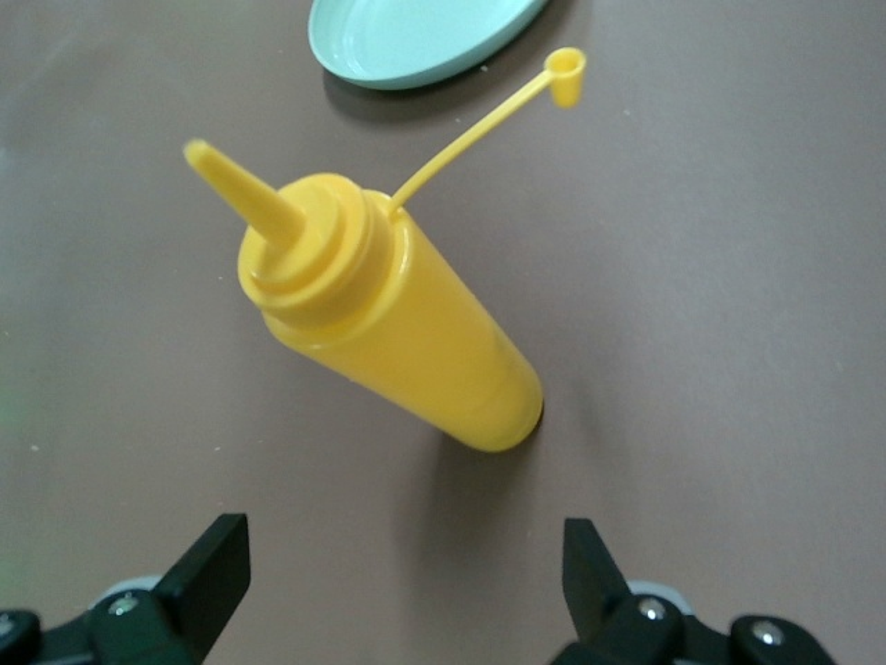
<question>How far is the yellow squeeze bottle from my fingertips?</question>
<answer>3.3 inches</answer>
